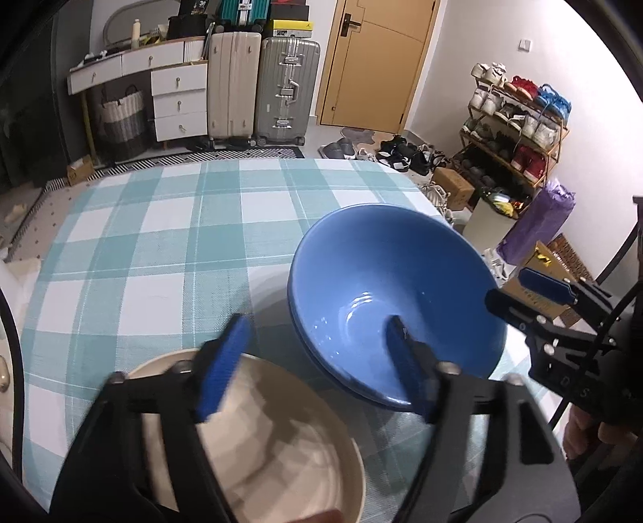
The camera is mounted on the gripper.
How far away from the viewer does the point at (349, 241) sit? No need to be exact. Answer: Estimated at 25 cm.
How far away from the viewer does the point at (326, 145) sit? No need to be exact. Answer: Estimated at 202 cm.
How far away from the viewer does the point at (435, 68) sit? No need to be exact. Answer: Estimated at 193 cm.
